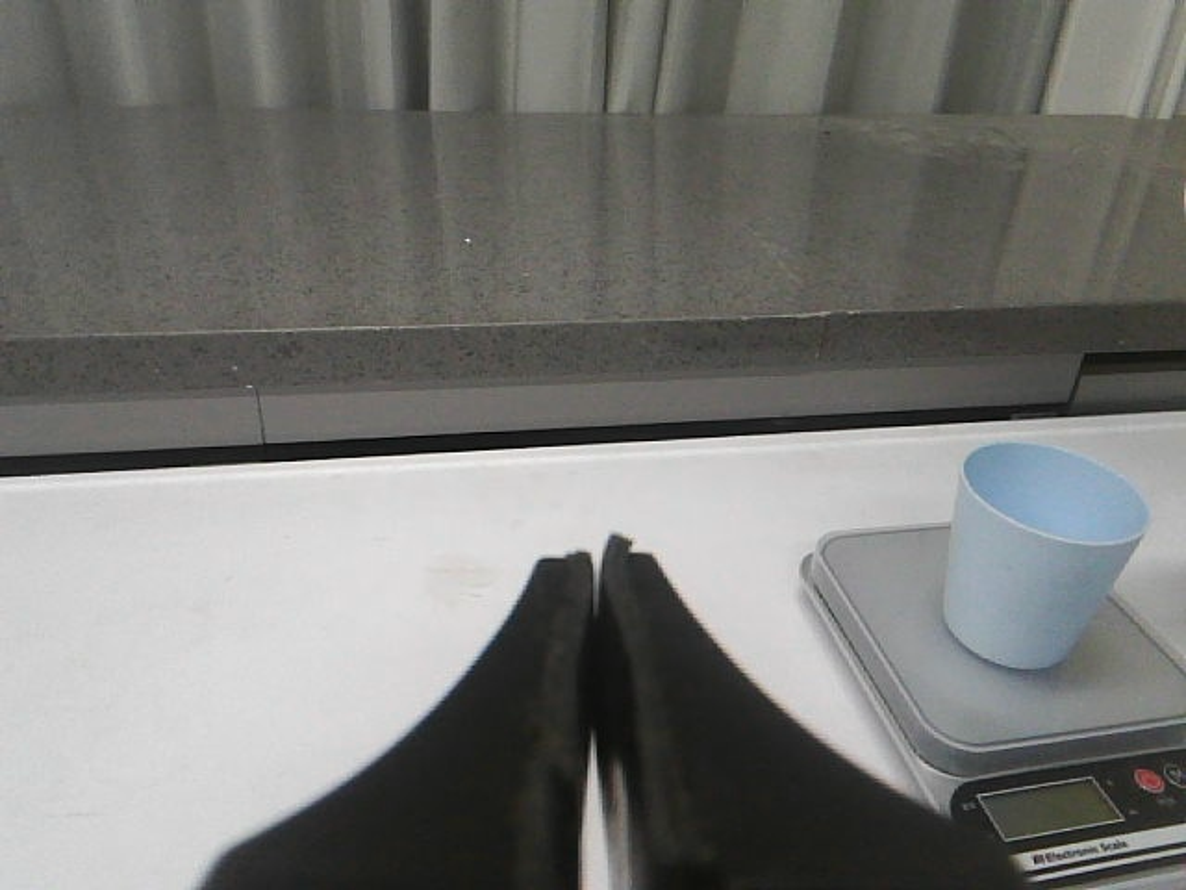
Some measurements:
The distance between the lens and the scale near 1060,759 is 38.7 centimetres.
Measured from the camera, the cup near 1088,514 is 41.0 centimetres away.
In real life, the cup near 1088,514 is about 10.0 centimetres long.
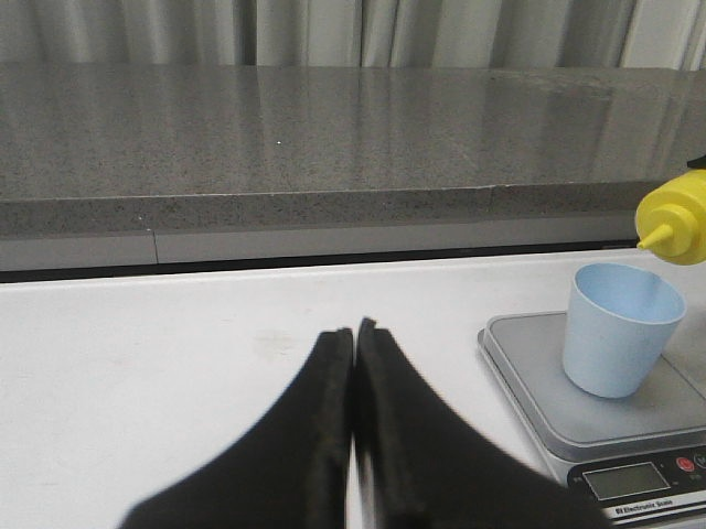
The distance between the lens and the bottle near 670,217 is 38.8 centimetres.
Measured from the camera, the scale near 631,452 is 38.7 centimetres away.
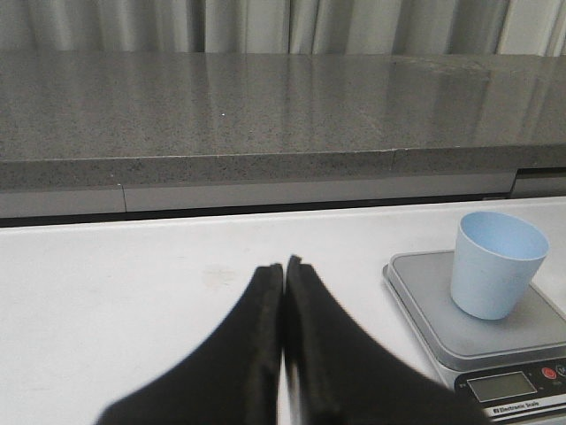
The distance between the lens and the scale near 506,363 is 38.7 centimetres.
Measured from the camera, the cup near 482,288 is 39.6 centimetres away.
